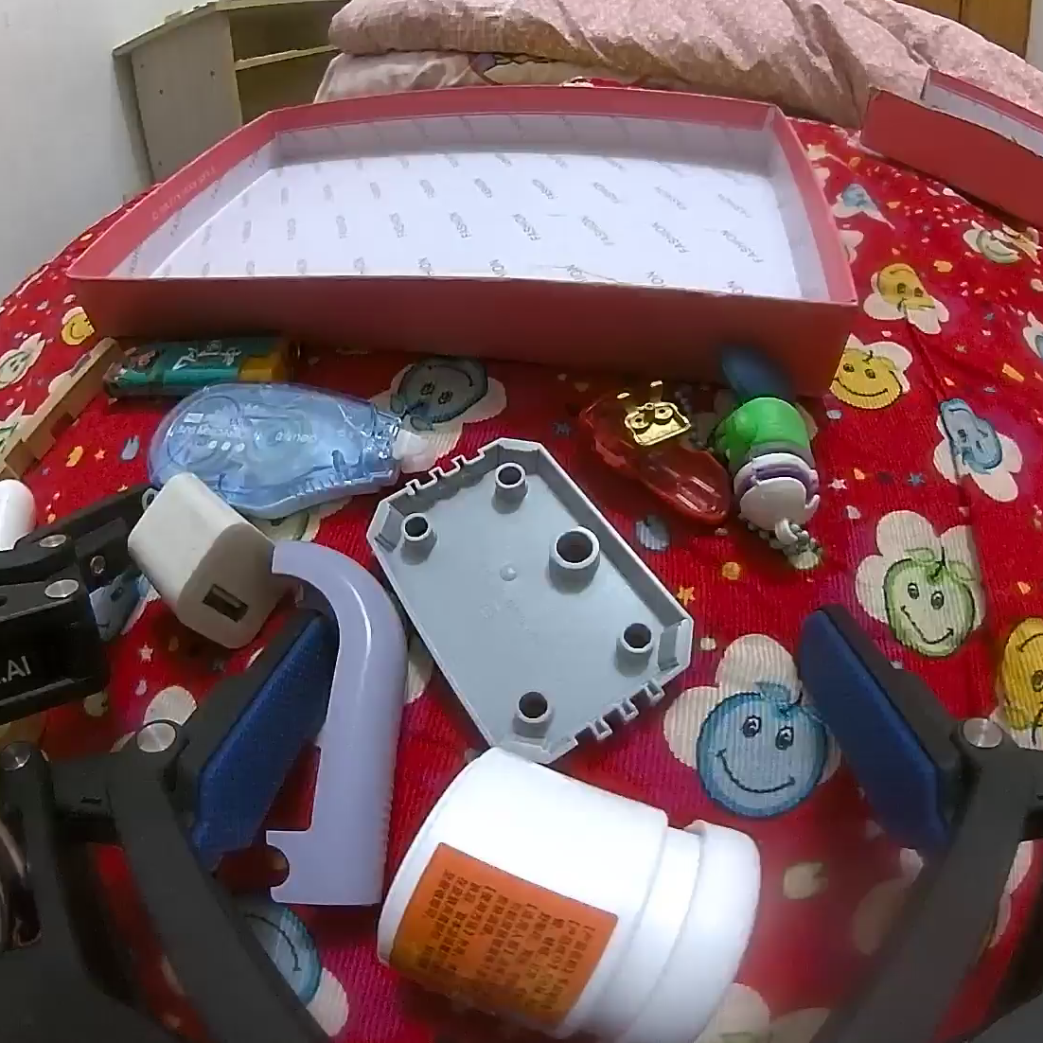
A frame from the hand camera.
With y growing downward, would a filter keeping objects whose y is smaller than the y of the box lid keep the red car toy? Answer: no
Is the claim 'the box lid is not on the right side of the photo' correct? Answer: no
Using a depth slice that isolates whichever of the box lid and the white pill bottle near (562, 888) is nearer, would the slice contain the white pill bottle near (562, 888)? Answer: yes
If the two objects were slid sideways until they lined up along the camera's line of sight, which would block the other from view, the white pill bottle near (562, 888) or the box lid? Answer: the white pill bottle
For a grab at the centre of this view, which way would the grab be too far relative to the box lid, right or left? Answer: left
